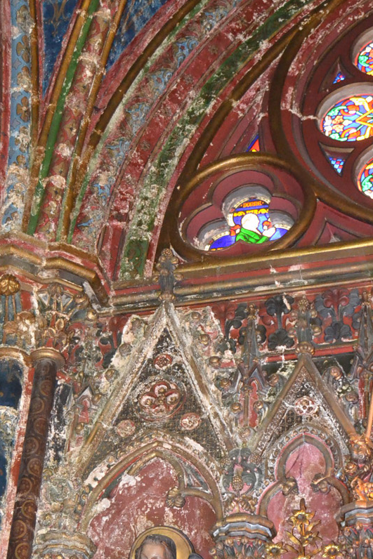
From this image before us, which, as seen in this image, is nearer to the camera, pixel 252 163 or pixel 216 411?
pixel 216 411

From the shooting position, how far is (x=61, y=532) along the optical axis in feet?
27.9

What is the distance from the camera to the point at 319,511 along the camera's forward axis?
333 inches

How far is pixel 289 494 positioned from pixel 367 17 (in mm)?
4937

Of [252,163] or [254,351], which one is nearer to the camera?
[254,351]

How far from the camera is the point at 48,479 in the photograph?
28.8 ft

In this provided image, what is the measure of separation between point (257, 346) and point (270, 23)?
3.62 metres

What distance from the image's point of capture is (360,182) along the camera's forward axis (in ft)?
34.7

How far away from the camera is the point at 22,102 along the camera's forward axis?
10039 millimetres

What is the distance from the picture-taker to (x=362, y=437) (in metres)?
8.32

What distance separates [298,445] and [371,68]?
162 inches

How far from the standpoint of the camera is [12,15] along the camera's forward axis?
10245mm

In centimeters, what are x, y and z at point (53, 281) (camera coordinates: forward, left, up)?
(934, 96, -2)

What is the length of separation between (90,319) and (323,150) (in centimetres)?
264

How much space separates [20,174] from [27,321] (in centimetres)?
121

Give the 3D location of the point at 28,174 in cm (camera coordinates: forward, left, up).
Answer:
(977, 119, 79)

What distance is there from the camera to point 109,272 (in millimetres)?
10078

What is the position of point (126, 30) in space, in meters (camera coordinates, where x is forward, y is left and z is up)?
(10.76, 0.50, 2.04)

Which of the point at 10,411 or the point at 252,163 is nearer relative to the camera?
the point at 10,411

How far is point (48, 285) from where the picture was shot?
933cm

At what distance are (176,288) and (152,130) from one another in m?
1.78
